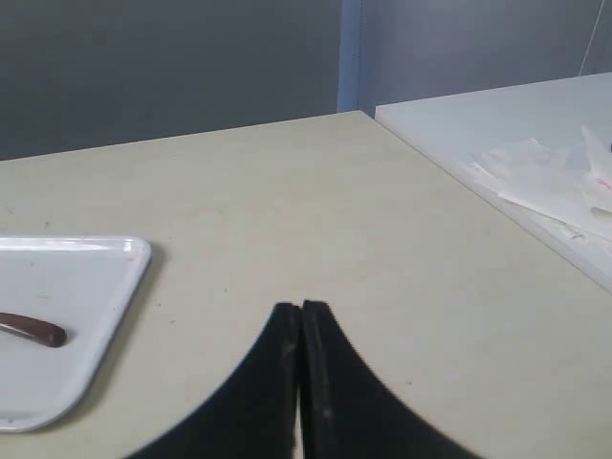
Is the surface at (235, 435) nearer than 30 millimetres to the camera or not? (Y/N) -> N
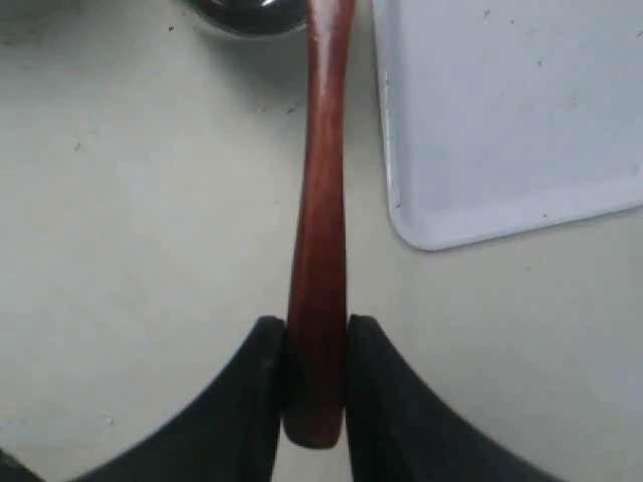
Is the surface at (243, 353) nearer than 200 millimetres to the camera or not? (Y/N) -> Y
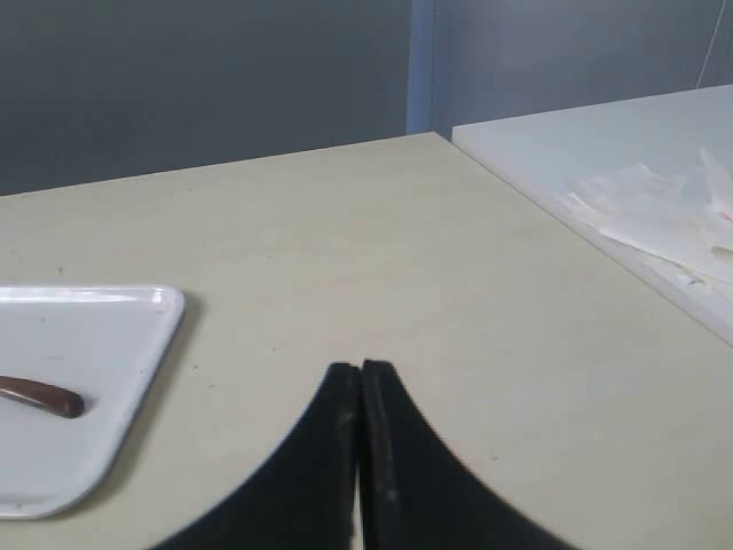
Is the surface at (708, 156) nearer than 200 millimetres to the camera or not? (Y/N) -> N
